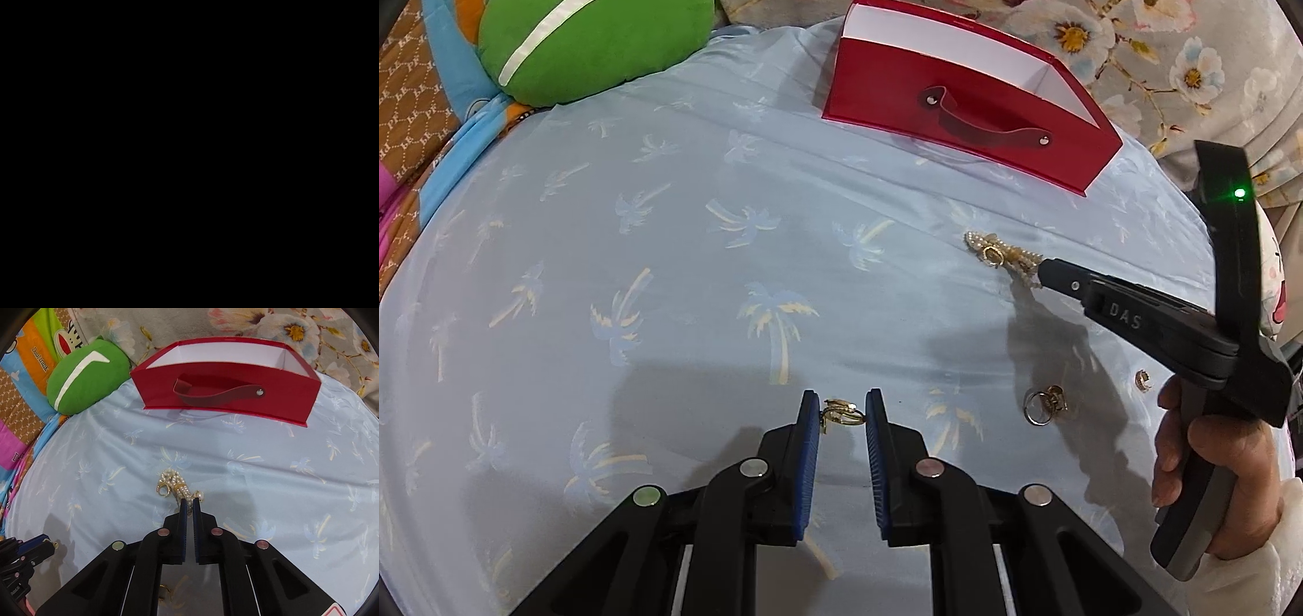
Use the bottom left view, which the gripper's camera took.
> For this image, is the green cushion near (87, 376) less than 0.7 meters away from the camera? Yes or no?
Yes.
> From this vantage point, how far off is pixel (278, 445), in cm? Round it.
Maybe 18 centimeters.
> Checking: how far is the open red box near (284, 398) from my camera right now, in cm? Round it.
Its depth is about 17 centimeters.
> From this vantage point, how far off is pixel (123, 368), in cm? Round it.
It's about 41 centimeters away.
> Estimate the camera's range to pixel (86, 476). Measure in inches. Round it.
I'd say 8 inches.
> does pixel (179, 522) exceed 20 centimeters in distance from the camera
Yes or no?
No.
